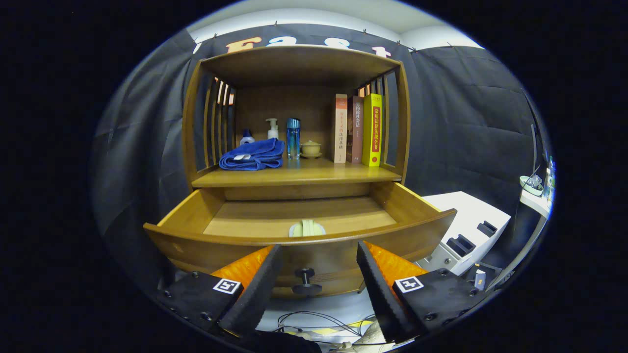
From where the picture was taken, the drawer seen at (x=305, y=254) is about 17.2 centimeters away.
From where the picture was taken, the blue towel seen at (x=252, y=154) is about 44.6 centimeters away.
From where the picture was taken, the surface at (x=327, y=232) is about 36.1 centimeters away.
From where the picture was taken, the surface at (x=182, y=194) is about 81.3 centimeters away.
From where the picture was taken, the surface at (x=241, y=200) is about 49.9 centimeters away.
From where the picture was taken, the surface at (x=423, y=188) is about 113.6 centimeters away.
